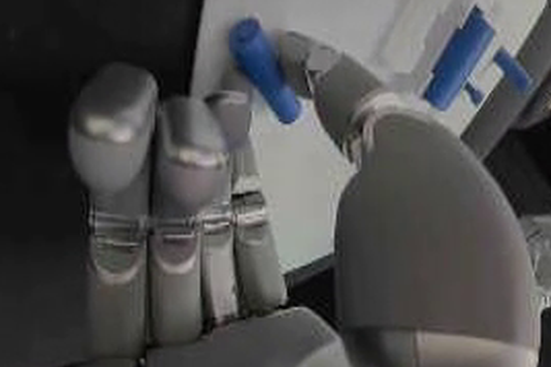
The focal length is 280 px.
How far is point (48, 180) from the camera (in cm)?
11.7
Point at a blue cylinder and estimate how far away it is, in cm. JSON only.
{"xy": [252, 50], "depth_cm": 11.4}
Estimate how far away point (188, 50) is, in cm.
12.0
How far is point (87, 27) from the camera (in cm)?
9.0
